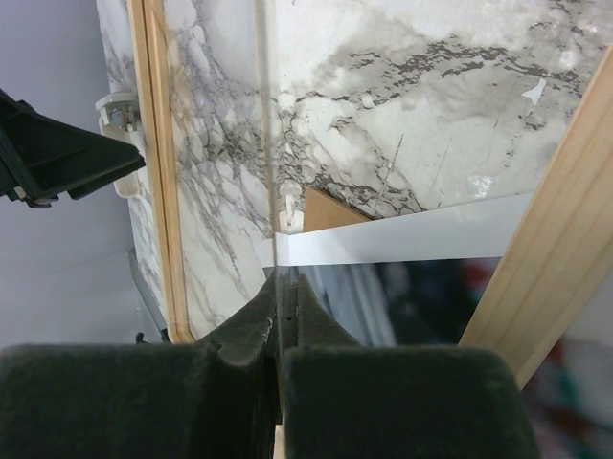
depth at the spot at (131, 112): 15.5in
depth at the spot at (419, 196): 5.2in
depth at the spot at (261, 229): 9.4in
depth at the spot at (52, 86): 19.6in
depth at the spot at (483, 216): 4.3in
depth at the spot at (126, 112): 15.5in
